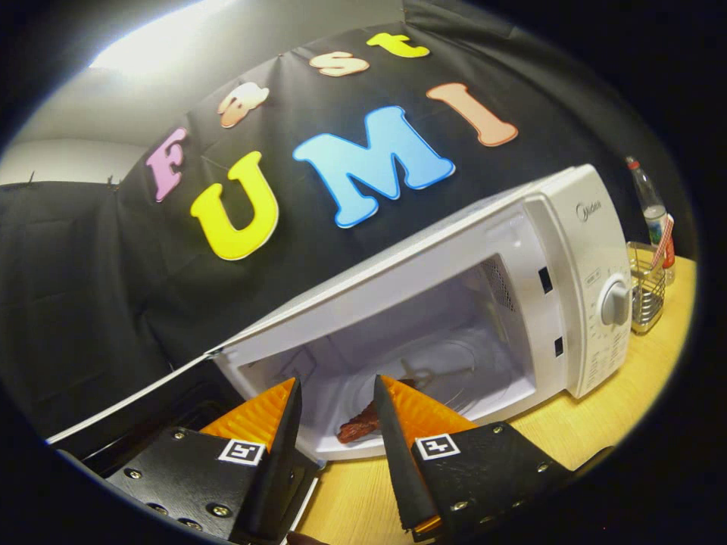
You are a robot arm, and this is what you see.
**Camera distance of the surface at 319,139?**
Approximately 57.5 cm

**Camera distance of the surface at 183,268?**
Approximately 65.9 cm

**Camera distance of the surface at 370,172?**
Approximately 56.0 cm

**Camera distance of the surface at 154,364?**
Approximately 58.7 cm

